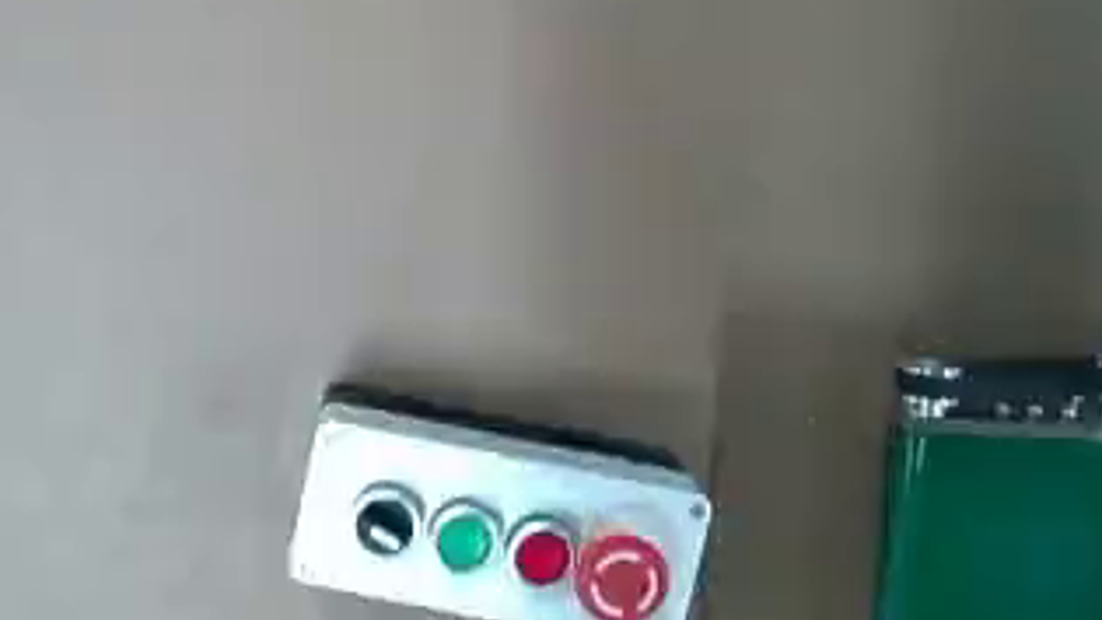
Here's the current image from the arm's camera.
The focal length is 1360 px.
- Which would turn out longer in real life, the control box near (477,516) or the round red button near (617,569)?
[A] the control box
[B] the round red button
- A
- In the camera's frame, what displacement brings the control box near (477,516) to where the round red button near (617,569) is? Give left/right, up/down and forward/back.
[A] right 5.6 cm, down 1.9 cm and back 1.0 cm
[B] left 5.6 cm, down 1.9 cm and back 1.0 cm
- A
